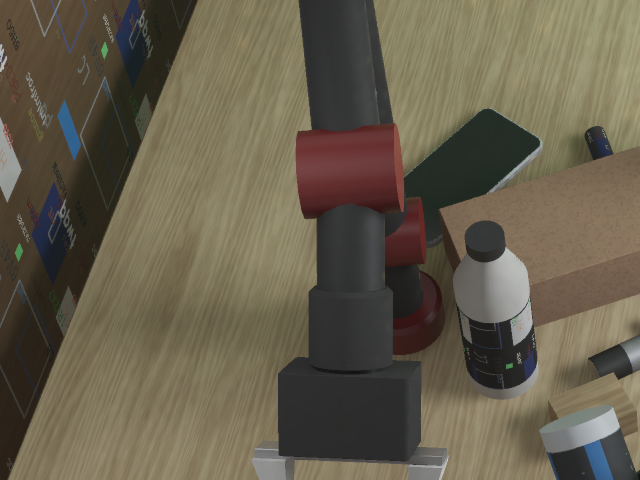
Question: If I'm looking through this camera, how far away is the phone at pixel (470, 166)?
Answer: The phone at pixel (470, 166) sits about 1.80 meters away.

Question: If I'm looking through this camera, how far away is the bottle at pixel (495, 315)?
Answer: The bottle at pixel (495, 315) sits about 1.56 meters away.

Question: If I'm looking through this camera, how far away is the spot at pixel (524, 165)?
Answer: The spot at pixel (524, 165) sits about 1.79 meters away.

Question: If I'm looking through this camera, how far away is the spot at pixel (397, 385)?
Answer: The spot at pixel (397, 385) sits about 1.21 meters away.

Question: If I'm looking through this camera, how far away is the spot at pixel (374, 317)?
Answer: The spot at pixel (374, 317) sits about 1.22 meters away.

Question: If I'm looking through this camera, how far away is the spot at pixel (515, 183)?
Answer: The spot at pixel (515, 183) sits about 1.79 meters away.

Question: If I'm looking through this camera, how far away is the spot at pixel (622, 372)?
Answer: About 1.63 meters.

